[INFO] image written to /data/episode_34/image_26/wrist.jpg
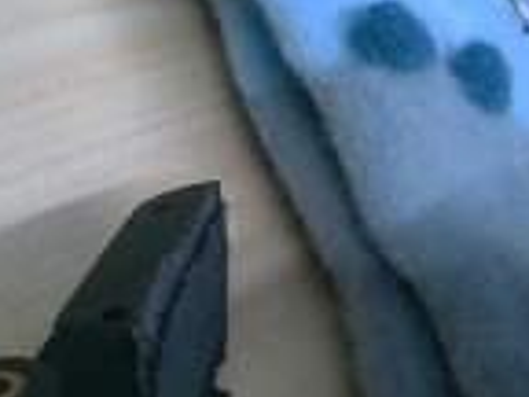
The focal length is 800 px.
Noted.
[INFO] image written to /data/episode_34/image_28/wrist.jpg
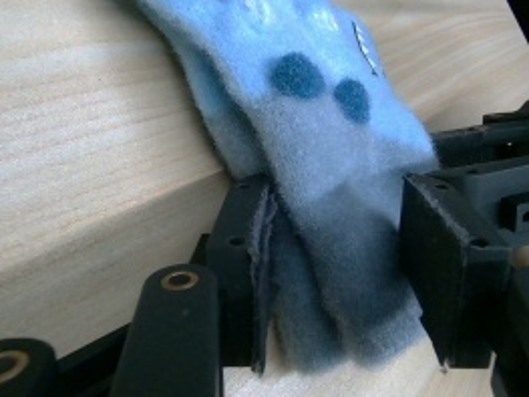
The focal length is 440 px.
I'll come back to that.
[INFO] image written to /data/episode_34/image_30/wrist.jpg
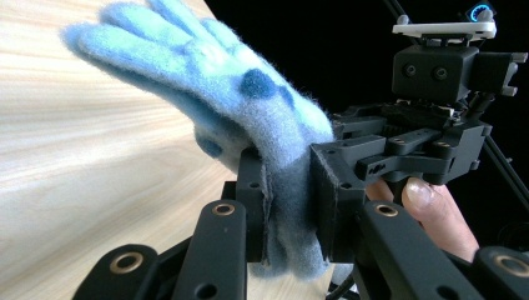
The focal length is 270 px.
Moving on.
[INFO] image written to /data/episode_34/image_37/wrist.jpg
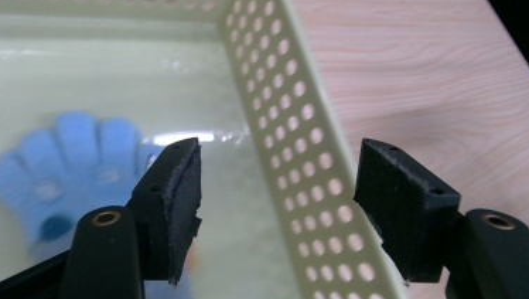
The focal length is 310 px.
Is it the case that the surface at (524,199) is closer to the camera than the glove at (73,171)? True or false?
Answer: false
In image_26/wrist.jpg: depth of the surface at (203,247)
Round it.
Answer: 0.09 meters
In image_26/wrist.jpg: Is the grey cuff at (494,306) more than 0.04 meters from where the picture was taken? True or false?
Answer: true
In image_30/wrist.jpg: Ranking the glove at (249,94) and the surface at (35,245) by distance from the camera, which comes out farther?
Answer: the surface at (35,245)
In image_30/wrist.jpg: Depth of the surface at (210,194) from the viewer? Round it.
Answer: 0.29 meters
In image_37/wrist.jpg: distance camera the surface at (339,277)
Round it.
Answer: 0.18 meters
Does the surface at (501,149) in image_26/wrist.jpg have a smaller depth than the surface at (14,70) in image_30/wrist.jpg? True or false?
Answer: true
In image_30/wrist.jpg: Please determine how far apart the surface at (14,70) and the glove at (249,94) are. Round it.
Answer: 0.22 meters
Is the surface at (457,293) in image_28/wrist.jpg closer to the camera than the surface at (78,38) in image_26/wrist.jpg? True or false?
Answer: true
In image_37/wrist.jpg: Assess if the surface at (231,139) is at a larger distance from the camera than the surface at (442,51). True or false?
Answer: false
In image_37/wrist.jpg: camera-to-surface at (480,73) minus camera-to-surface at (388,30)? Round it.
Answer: 0.06 meters
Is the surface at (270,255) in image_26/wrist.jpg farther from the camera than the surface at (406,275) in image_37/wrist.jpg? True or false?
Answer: true
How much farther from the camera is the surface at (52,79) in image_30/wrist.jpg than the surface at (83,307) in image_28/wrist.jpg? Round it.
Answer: 0.13 meters
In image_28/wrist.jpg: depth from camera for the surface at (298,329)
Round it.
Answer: 0.10 meters
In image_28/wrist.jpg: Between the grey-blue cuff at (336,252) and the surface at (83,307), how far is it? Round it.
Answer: 0.05 meters
